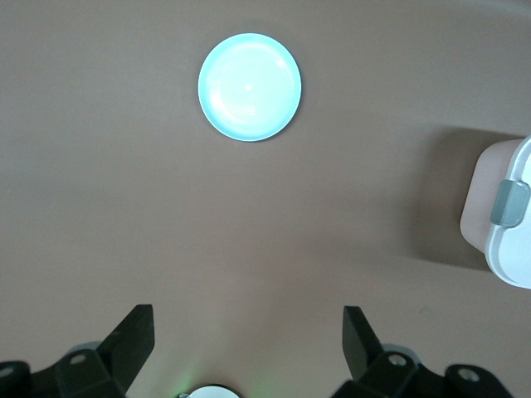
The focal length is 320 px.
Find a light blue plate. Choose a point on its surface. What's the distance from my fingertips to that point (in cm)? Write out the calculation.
Where the fingertips would meet: pixel (248, 324), depth ≈ 16.4 cm
Light blue plate: pixel (250, 84), depth ≈ 58.1 cm
Forward = object depth - fingertip depth = 58.1 - 16.4 = 41.7 cm
Right of the fingertips ≈ -2.2 cm
Down from the fingertips ≈ -27.5 cm
Straight-line distance = √(forward² + right² + down²) = √(41.7² + (-2.2)² + (-27.5)²) = 50.0 cm
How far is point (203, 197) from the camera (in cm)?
63.1
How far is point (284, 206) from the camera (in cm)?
62.3
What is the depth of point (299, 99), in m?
0.585
